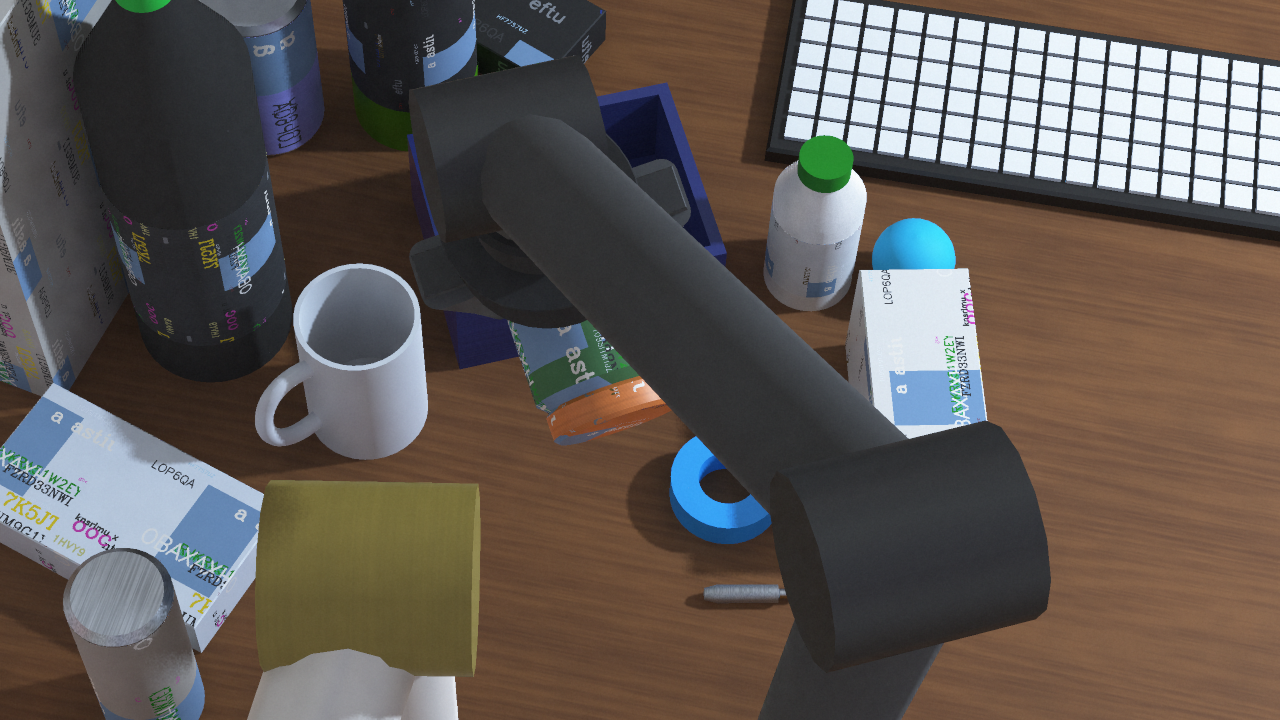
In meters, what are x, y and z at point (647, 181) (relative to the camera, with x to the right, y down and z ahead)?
(0.003, -0.075, 1.040)

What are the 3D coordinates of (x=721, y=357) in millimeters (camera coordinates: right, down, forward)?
(24, -1, 723)

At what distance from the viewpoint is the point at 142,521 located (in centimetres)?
132.8

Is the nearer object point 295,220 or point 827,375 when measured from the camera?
point 827,375

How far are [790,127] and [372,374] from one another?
332 mm

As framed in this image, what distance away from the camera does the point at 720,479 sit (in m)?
1.388

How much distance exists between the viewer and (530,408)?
1.408 meters

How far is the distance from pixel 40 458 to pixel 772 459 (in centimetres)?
74.9

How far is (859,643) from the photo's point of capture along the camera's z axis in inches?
25.57

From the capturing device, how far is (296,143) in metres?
1.487

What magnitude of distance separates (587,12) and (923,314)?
314 mm

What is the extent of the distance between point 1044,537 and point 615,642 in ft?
2.307

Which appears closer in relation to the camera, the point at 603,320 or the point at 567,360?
the point at 603,320

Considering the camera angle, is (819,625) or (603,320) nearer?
(819,625)

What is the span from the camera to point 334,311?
136.6 centimetres

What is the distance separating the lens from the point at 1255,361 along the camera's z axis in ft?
4.720

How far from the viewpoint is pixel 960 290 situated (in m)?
1.363
